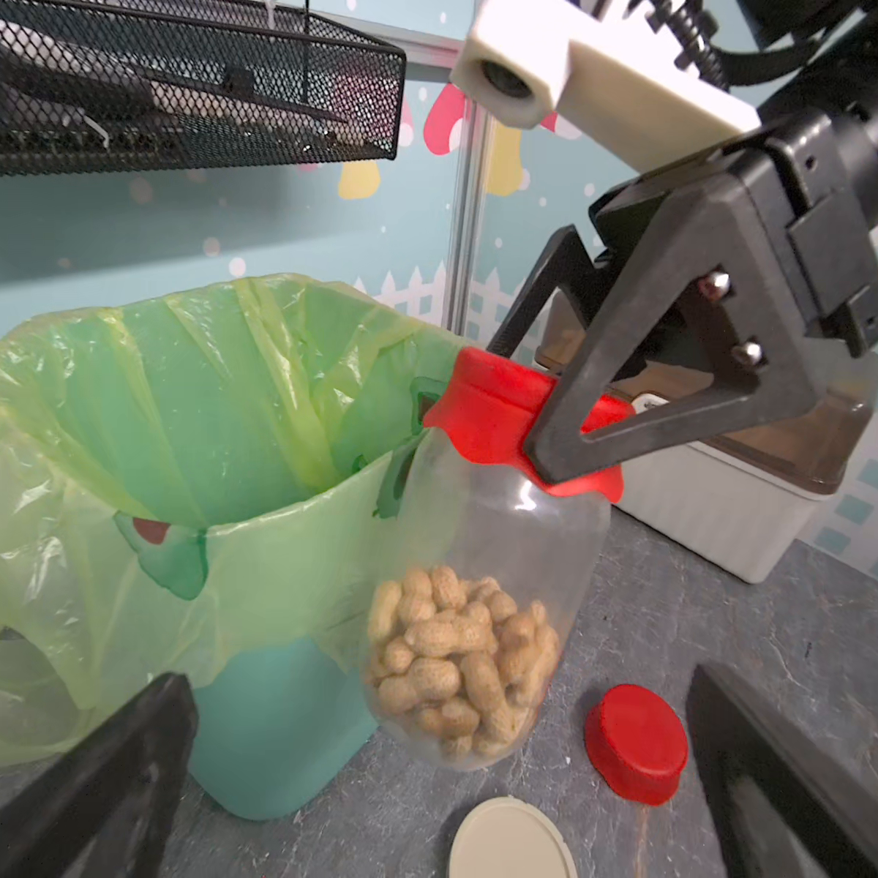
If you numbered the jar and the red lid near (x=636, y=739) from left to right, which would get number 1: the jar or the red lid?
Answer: The jar.
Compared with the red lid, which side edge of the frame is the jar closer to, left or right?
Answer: Left.
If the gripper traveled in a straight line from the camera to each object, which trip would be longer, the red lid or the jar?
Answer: The red lid.
